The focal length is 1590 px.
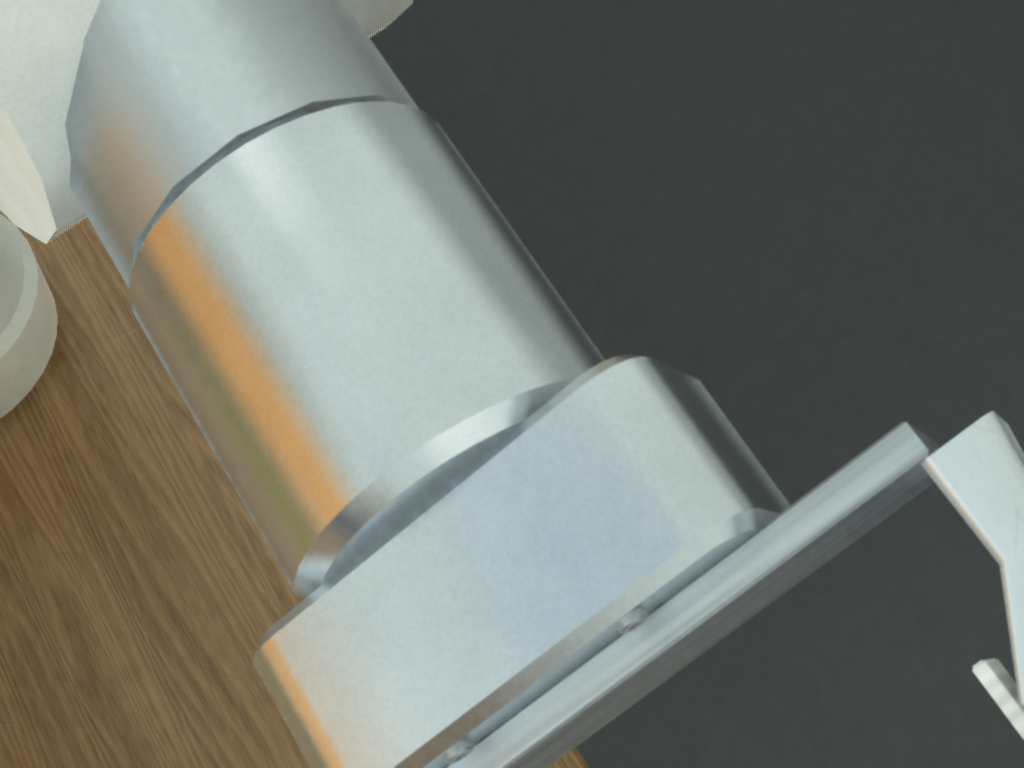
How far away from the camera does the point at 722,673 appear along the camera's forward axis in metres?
1.243

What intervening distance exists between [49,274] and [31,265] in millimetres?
39

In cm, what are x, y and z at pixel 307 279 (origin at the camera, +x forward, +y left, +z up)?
(24.5, 3.1, 1.6)

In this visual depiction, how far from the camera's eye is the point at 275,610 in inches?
21.96

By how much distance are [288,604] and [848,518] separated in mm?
359

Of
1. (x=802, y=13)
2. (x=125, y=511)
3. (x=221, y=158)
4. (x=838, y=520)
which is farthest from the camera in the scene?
(x=802, y=13)

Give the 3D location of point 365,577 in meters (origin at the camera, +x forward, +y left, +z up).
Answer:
(0.244, 0.022, -0.030)

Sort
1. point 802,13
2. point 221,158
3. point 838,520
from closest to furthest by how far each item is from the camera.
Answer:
point 838,520 → point 221,158 → point 802,13

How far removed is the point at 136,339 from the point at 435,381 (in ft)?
1.359

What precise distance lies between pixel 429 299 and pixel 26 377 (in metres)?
0.401

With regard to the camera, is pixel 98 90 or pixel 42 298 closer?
pixel 98 90

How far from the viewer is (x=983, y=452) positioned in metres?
0.221

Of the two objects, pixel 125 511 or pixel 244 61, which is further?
pixel 125 511

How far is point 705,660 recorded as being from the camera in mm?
1250

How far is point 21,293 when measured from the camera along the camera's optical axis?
0.598m

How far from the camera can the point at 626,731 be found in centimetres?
121.9

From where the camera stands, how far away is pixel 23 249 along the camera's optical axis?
0.612m

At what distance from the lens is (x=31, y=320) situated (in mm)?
598

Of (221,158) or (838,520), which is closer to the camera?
(838,520)

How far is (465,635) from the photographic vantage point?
0.772ft

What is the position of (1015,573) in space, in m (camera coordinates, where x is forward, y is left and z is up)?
(0.218, -0.069, -0.026)

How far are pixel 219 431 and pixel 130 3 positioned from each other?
0.075 metres

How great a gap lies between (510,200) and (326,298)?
4.243 ft
